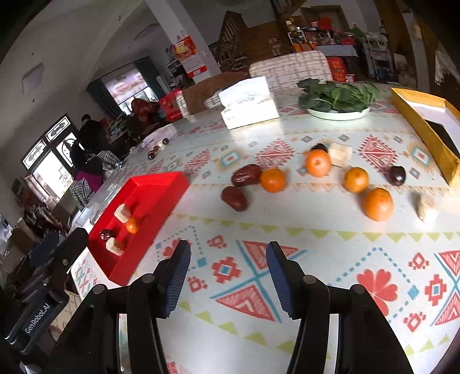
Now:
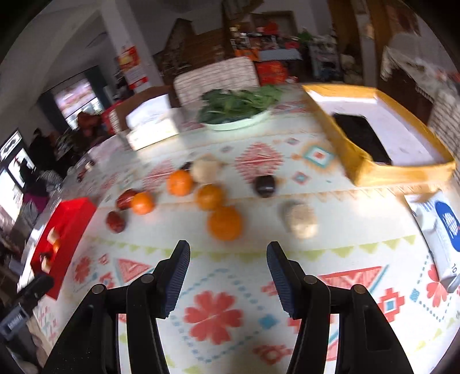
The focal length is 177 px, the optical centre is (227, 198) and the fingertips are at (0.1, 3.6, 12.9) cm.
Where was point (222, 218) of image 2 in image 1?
[383, 200]
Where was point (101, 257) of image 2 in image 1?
[211, 239]
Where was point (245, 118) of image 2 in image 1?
[355, 111]
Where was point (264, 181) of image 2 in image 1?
[397, 171]
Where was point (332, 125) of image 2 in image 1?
[429, 130]
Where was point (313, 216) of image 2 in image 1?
[435, 205]
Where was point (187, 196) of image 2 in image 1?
[324, 177]
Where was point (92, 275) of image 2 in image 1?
[198, 260]
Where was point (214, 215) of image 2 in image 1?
[367, 197]
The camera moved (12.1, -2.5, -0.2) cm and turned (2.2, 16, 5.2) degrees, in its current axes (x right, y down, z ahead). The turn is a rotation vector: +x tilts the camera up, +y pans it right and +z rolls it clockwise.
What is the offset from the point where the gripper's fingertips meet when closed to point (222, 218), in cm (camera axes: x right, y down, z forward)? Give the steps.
In image 1: (383, 200)
Lens distortion: too large to triangulate
Estimated depth ~ 16.6 cm
Right of the camera = (x - centre x) * depth / focal length = (222 - 227) * 16.6 / 177 = -0.5 cm
Down from the camera = (y - centre y) * depth / focal length = (218 - 198) * 16.6 / 177 = 1.9 cm
From the fingertips = (right, down, depth) - fingertips = (-0.5, 1.9, 16.6) - (0.1, 3.6, 12.9) = (-0.6, -1.7, 3.7) cm
Between the fingers? no
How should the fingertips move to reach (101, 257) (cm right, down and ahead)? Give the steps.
In image 1: (211, 239)
Lens distortion: too large to triangulate
Estimated depth ~ 21.6 cm
Right of the camera ~ -20.0 cm
Down from the camera ~ 9.3 cm
From the fingertips = (right, down, depth) - fingertips = (-20.0, 9.3, 21.6) - (0.1, 3.6, 12.9) = (-20.1, 5.7, 8.7) cm
Between the fingers? no
